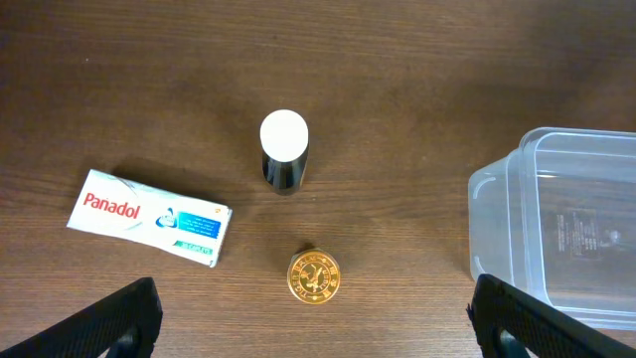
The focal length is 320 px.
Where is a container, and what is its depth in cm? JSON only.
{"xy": [553, 194], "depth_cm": 32.4}
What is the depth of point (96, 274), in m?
0.279
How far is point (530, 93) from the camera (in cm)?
34.5
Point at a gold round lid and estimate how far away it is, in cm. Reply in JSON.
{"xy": [314, 269], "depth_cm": 24.4}
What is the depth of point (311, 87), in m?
0.328
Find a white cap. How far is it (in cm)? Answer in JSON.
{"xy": [283, 127], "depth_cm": 20.1}
